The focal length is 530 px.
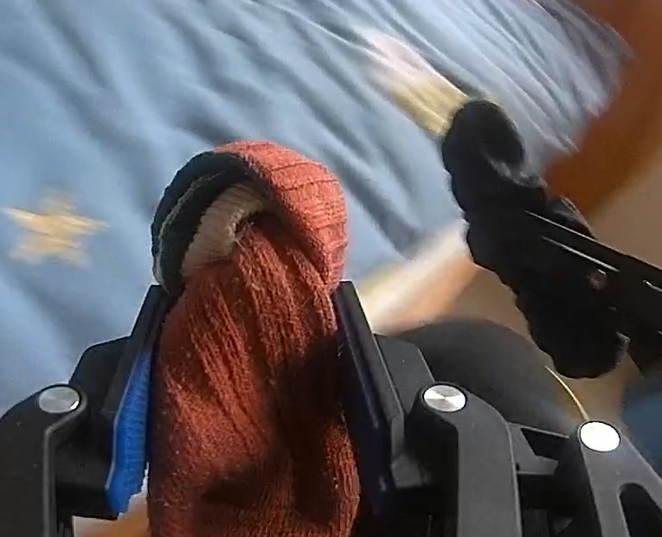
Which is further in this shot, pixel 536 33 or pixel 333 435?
pixel 536 33

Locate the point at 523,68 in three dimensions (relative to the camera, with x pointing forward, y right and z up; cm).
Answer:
(59.3, 24.5, 23.3)

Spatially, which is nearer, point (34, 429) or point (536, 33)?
point (34, 429)

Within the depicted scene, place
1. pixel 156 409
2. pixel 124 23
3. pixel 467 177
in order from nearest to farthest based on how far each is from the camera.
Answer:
pixel 156 409 → pixel 467 177 → pixel 124 23

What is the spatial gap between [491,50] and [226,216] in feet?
1.868

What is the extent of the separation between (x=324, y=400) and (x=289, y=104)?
25.5 cm

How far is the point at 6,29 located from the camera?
0.713ft

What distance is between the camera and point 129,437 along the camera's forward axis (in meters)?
0.080

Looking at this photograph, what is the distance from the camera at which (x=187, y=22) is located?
0.304m

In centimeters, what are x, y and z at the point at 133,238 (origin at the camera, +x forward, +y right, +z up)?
(21.6, -8.4, 1.1)

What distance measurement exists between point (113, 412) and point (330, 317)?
0.047 meters

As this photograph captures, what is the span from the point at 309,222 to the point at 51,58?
206mm

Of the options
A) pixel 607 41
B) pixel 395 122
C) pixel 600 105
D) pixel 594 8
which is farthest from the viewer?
pixel 594 8

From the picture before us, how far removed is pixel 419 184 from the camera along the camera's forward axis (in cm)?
36.3

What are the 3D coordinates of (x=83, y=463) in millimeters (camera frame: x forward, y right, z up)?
(70, -35, -31)

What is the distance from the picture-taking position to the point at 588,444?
0.249 feet

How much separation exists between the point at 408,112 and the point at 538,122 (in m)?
0.231

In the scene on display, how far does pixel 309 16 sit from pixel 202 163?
343 millimetres

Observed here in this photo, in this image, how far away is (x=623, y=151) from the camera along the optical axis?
59.6 cm

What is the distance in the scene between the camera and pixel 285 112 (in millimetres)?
315

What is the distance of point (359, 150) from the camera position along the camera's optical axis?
341mm

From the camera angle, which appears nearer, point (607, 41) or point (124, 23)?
point (124, 23)

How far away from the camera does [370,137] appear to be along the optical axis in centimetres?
35.2
